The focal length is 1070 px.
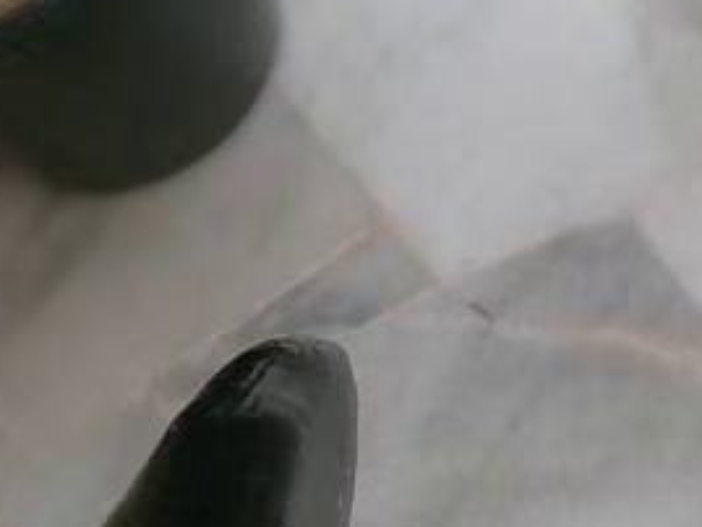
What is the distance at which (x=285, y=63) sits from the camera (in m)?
0.74

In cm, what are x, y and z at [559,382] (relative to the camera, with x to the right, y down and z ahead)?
(13.2, 7.5, 66.0)

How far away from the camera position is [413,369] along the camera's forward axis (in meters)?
0.68

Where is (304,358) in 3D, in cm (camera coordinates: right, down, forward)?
(-0.4, 0.8, 9.1)

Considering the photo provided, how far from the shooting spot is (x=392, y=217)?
2.311ft

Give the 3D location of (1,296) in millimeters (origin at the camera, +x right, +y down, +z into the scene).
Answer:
(-242, 23, 772)

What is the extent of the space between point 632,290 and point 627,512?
0.14 meters

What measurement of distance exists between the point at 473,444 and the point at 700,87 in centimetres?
27.9

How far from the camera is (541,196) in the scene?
688 mm

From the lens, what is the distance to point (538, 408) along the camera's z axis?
0.66 meters

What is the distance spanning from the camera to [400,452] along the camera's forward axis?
670mm

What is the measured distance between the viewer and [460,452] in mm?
663

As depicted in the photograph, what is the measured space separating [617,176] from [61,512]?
1.400ft

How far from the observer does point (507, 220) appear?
2.259 feet

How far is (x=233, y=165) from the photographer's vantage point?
735 millimetres

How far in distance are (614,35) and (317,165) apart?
0.719 ft

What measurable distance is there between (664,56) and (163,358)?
1.281ft

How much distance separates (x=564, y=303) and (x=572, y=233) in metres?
0.05
